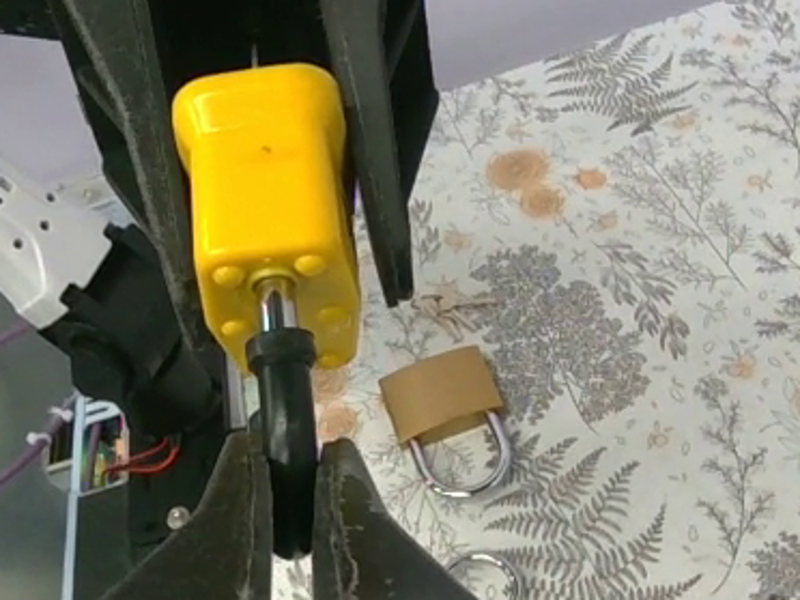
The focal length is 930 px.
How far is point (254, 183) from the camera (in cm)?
14.3
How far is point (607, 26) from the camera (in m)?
0.804
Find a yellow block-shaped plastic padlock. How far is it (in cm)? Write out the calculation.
Position in the image: (254, 117)
Edges: (194, 225), (344, 212)
Apparent size = √((344 − 194)² + (225 − 212)²) = 151 px
Real size ≈ 2.3 cm
Depth = focal length × real size ÷ apparent size = 930 × 2.3 ÷ 151 = 14.2 cm
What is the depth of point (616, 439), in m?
0.529
